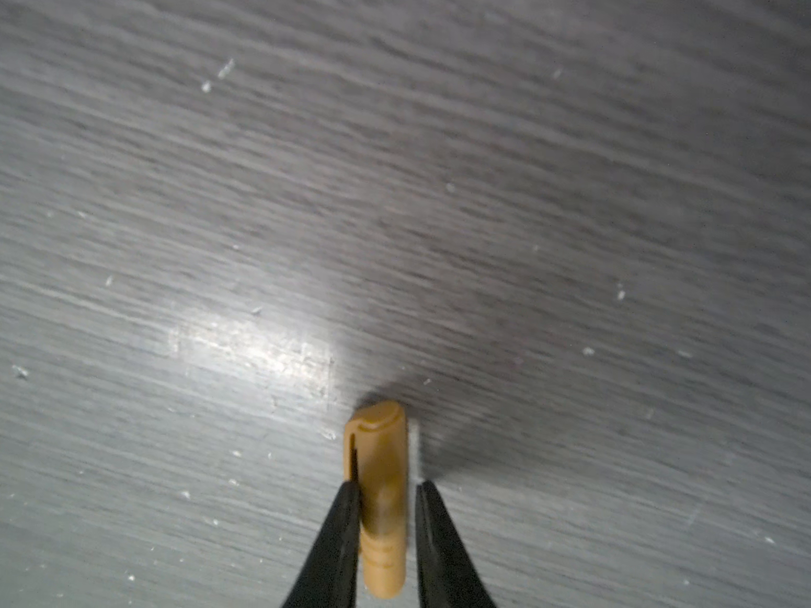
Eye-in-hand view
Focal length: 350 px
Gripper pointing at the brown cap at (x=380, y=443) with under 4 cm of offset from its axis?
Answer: Yes.
